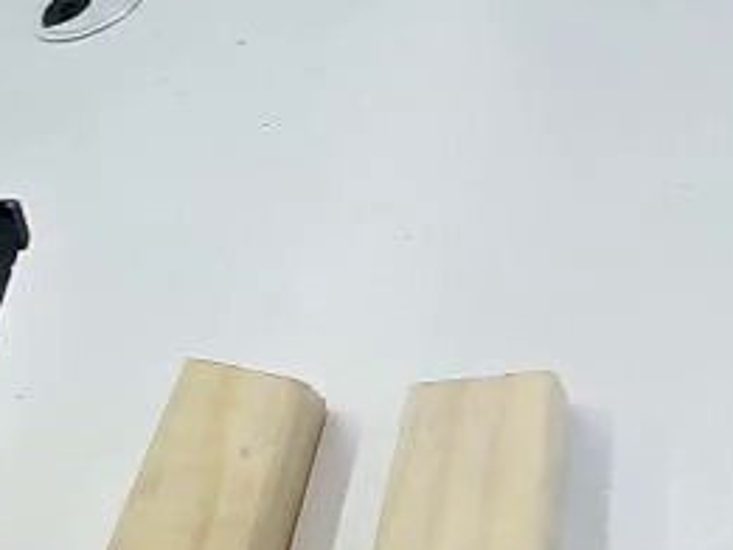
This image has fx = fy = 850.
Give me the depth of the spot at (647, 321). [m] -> about 0.23 m
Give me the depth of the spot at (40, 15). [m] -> about 0.43 m
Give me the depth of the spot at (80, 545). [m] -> about 0.24 m
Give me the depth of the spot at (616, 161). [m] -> about 0.26 m
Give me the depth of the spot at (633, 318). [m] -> about 0.23 m
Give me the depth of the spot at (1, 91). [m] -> about 0.40 m
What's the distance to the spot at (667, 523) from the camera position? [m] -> about 0.20 m
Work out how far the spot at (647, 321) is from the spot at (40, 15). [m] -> about 0.35 m
